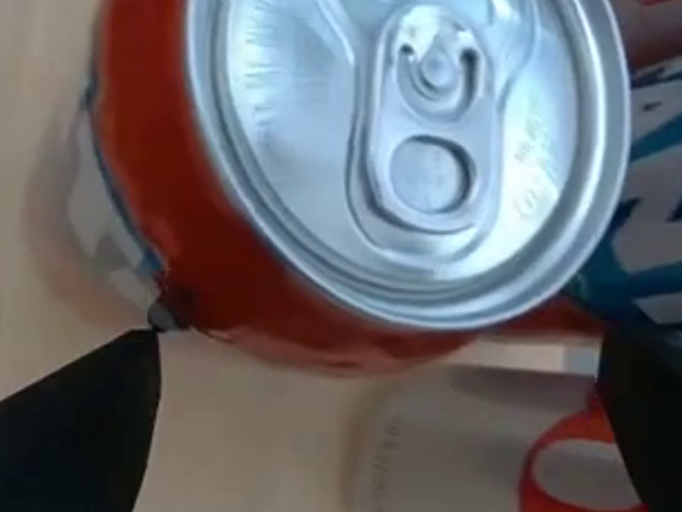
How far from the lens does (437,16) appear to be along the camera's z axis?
3.07 inches

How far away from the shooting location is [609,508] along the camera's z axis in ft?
0.42

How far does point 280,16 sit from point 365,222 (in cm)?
2.2

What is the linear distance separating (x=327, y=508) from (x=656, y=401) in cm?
12.7

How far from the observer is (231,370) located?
0.627ft

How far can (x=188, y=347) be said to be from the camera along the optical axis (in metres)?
0.19

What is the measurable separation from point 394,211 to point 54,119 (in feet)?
0.43

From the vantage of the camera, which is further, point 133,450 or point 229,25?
point 133,450

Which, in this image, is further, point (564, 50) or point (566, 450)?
point (566, 450)

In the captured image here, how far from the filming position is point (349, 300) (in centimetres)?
7.0

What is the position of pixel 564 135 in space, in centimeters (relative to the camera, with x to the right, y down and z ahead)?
(2.6, -1.4, 8.6)

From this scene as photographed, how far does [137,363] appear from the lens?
0.09m

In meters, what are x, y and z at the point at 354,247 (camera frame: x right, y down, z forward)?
(0.001, -0.001, 0.071)

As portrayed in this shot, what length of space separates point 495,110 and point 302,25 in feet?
0.08

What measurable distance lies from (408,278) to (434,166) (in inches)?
0.50

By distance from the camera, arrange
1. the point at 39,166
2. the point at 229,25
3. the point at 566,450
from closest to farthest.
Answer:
the point at 229,25, the point at 566,450, the point at 39,166

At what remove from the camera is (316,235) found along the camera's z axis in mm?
69

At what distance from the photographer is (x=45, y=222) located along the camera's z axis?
0.17 metres

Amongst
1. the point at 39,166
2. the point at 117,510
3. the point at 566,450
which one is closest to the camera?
the point at 117,510

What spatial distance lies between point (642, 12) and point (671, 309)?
6.8 cm

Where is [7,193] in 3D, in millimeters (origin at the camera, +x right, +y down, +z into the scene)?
(-79, -15, 169)

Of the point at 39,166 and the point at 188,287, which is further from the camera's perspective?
the point at 39,166

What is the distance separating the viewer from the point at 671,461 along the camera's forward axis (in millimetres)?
90
